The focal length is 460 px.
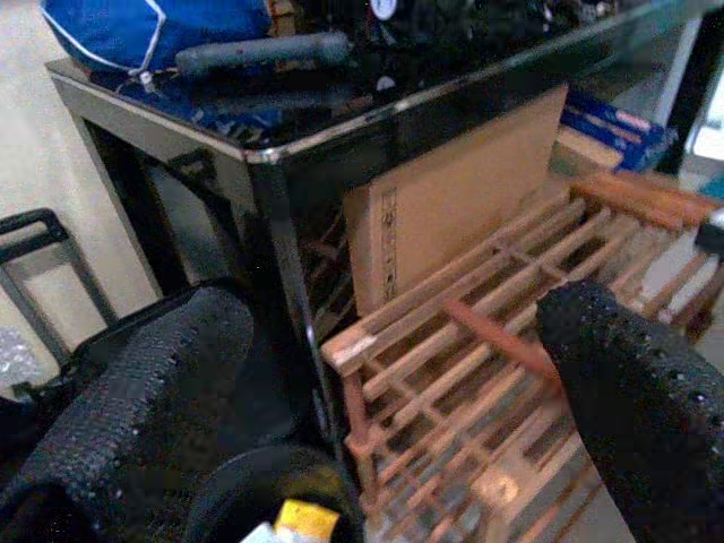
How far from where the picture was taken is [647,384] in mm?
68

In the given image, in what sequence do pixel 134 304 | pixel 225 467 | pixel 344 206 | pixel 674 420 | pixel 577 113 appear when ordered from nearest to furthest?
pixel 674 420 < pixel 344 206 < pixel 225 467 < pixel 577 113 < pixel 134 304

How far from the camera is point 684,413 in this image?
0.061 meters

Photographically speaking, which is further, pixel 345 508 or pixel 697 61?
pixel 697 61

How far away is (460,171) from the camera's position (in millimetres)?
580

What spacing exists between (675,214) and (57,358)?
1162 millimetres

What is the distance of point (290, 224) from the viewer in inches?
15.53

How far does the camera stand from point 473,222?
658 millimetres

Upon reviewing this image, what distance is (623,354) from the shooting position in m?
0.074

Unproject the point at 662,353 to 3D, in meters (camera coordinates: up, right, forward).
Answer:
(-0.013, 0.045, 0.068)

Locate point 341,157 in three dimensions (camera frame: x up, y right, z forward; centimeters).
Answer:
(9.4, -1.9, 39.8)

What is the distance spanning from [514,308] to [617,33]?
44.8 centimetres

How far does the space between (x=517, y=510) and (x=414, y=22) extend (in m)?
0.526

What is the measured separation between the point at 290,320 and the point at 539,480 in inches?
10.47

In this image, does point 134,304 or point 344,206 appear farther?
point 134,304

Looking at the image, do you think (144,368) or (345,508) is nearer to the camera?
(144,368)

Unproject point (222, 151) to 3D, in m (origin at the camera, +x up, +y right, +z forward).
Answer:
(0.098, -0.121, 0.390)

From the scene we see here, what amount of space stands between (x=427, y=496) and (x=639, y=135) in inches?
28.15

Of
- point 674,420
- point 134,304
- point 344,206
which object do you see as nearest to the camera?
point 674,420

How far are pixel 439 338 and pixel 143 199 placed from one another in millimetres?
724

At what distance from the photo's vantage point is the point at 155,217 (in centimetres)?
96.0

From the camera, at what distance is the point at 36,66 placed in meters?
0.814

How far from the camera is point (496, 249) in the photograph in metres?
0.603
